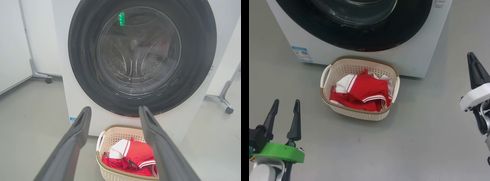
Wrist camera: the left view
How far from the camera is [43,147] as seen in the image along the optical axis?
0.504 meters

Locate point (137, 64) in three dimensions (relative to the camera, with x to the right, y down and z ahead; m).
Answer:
(0.073, -0.107, 0.520)

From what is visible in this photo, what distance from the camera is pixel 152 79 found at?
0.522 metres

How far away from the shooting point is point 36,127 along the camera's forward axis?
58.5cm

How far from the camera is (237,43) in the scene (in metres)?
0.949

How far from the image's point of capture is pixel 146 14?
413 millimetres

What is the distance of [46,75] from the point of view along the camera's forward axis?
110.4 cm

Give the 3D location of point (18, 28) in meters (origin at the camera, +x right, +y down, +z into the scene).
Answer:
(-0.781, -0.479, 0.888)

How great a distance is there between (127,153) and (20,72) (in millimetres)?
1090

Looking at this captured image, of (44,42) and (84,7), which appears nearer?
(84,7)

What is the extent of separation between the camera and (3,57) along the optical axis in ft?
2.673

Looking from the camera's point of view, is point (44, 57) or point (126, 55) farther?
point (44, 57)

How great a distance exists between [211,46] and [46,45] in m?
1.117

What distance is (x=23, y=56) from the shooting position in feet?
3.229

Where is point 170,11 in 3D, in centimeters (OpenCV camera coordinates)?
(15.1, -23.9, 38.3)

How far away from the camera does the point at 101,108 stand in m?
0.569

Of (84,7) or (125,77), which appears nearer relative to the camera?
(84,7)

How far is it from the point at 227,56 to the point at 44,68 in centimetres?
155.9

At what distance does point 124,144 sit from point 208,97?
1.084 m

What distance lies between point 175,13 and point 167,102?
0.986ft

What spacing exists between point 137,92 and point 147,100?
52 mm
